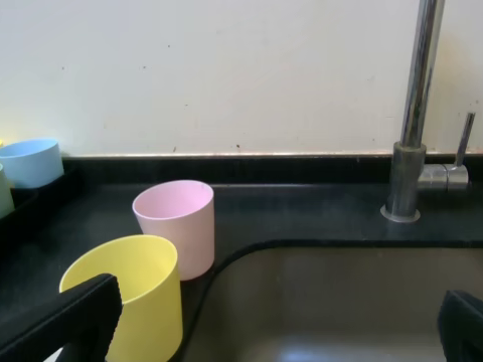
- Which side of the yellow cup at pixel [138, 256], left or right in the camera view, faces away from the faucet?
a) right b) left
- b)
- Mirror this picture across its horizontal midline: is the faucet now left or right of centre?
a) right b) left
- a)
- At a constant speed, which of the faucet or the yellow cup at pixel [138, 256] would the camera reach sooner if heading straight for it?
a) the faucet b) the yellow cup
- b)
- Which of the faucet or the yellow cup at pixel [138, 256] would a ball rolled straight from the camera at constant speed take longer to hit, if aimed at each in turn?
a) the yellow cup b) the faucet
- b)
